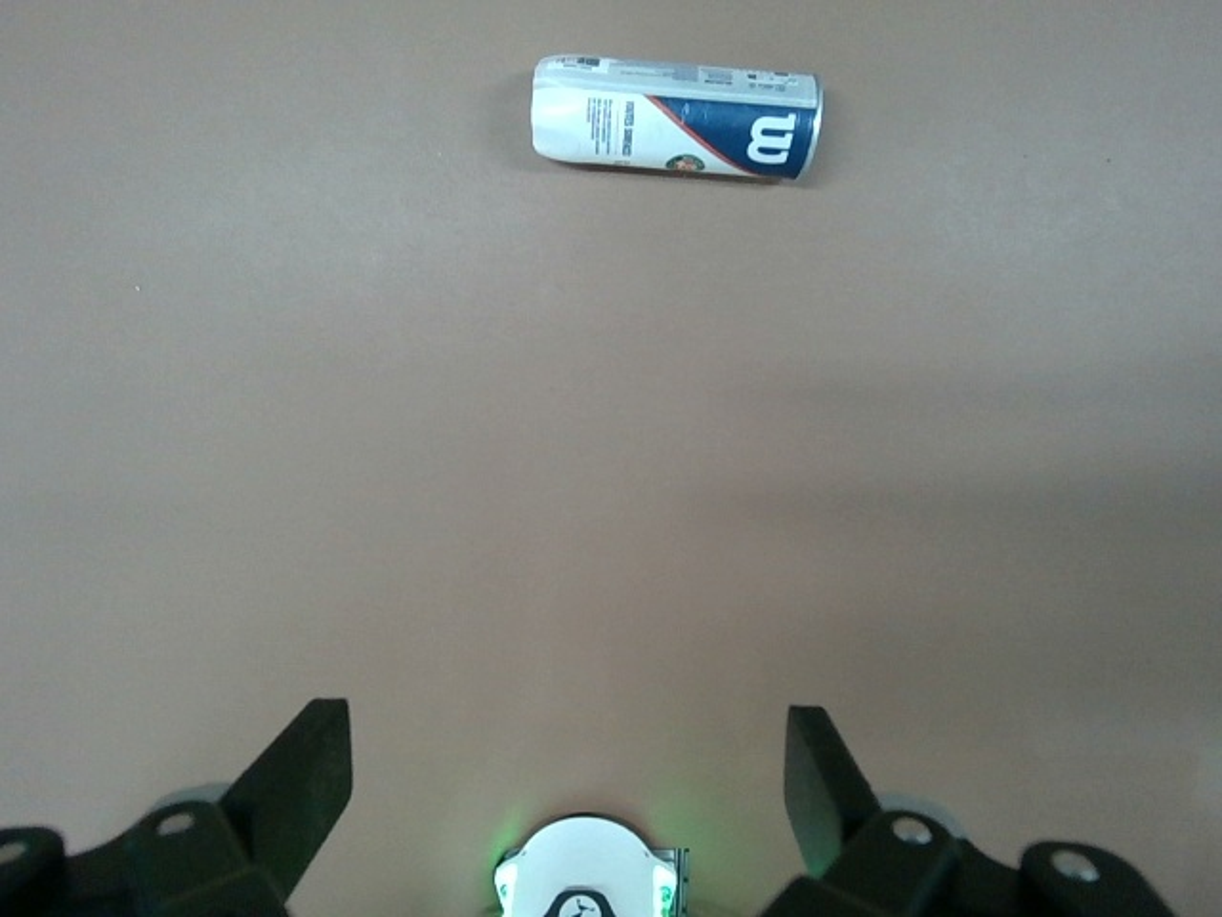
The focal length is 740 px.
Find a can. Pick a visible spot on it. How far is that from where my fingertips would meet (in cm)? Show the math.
Where the fingertips would meet: at (570, 746), depth ≈ 16.4 cm
Can: at (707, 119), depth ≈ 53.4 cm
Forward = object depth − fingertip depth = 53.4 − 16.4 = 37.0 cm
Right of the fingertips ≈ 7.6 cm
Down from the fingertips ≈ -31.4 cm
Total distance = √(forward² + right² + down²) = √(37.0² + 7.6² + (-31.4)²) = 49.1 cm
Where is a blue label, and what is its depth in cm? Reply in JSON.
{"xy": [757, 138], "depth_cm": 54.1}
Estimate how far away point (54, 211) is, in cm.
61.9
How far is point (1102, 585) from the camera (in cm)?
69.6
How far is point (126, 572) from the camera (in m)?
0.696
